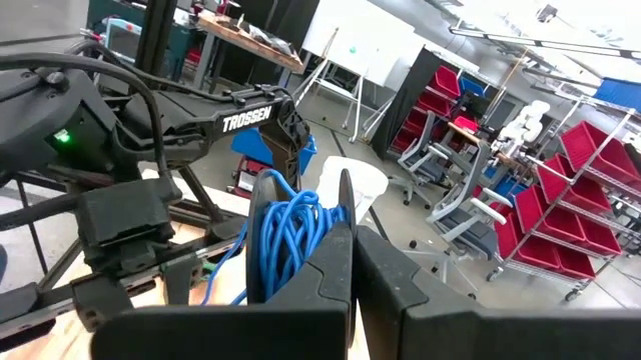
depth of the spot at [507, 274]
3.222 meters
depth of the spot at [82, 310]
0.213 meters
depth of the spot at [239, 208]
0.879 meters
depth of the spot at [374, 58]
4.776 meters
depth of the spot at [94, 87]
0.235 meters
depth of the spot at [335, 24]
4.468 meters
